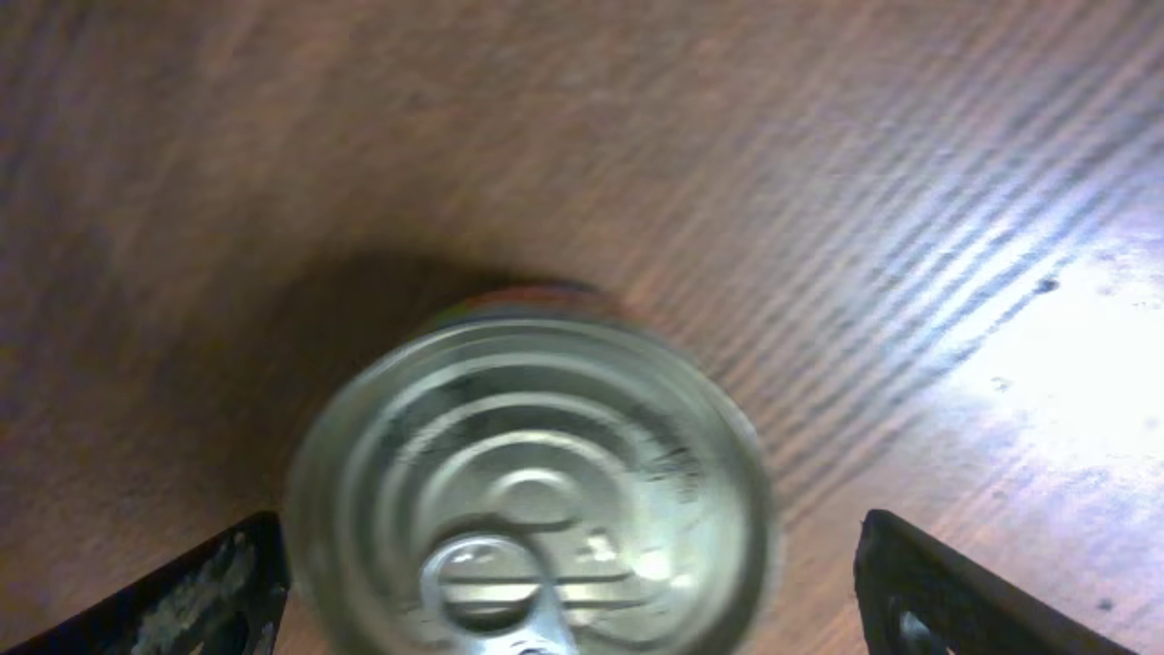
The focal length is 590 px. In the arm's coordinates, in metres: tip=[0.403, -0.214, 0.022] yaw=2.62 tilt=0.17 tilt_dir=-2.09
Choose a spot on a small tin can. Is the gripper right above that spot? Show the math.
Small tin can: pixel (535, 428)
Where the gripper would land: (575, 541)
Offset right in the picture: about -0.006 m
Offset up in the picture: about 0.020 m
Picture right, in the arm's axes = (cos(yaw), sin(yaw)) = (cos(2.62), sin(2.62)) = (-0.867, 0.498)
Picture up, in the arm's axes = (-sin(yaw), cos(yaw)) = (-0.498, -0.867)
Move = offset right * picture right + offset up * picture up = -0.006 * (-0.867, 0.498) + 0.020 * (-0.498, -0.867) = (-0.005, -0.020) m
Target = tip + move = (0.403, -0.214) + (-0.005, -0.020) = (0.398, -0.234) m
Distance to move = sqrt((-0.005)^2 + (-0.020)^2) = 0.021 m
Lined up (within 0.02 m)? 0.021 >= 0.02, so no
